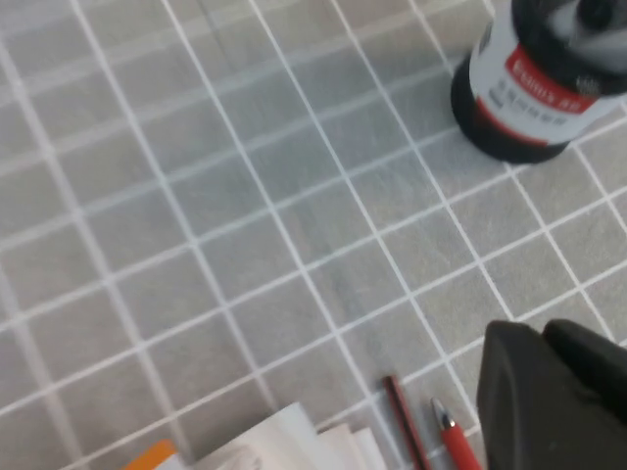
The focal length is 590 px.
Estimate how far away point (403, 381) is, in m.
0.321
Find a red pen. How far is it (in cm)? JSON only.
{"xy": [454, 438], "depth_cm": 30.9}
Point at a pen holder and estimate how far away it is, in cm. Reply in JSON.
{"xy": [525, 95], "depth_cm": 30.7}
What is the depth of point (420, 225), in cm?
34.3
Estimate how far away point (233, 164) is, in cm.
33.8
